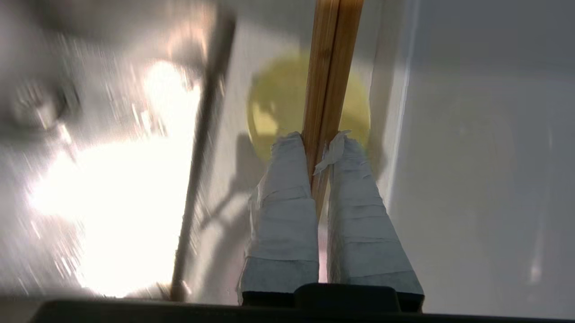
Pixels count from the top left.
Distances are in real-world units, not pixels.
Measure how far pixel (48,280) and pixel (110,270) are from each other.
0.079 metres.

Which object, pixel (100,272) or pixel (256,165), has more distance to the camera?
Pixel (100,272).

depth from camera for pixel (48,280)
0.418 metres.

How far away does pixel (70,287) sit from the point where this was shot?
0.427 metres.

Check whether the distance from the camera to pixel (113,277) exceeds 0.85 metres.
No.

Report the depth value at pixel (110,270).
0.445 metres.

How far off is pixel (70,287) from pixel (113,277)?
0.057 metres.

how far is pixel (100,272) from pixel (256,165) in real life
0.333 metres.

